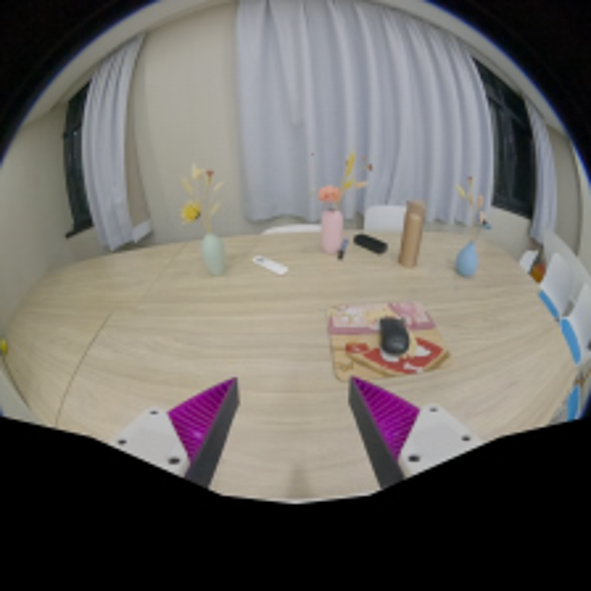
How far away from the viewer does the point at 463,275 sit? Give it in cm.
63 cm
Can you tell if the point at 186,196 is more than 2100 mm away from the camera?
no
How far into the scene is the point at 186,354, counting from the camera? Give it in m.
0.44 m
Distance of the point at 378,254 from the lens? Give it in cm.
76 cm
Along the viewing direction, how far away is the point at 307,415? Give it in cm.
34 cm
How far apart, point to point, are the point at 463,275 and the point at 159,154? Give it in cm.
163 cm
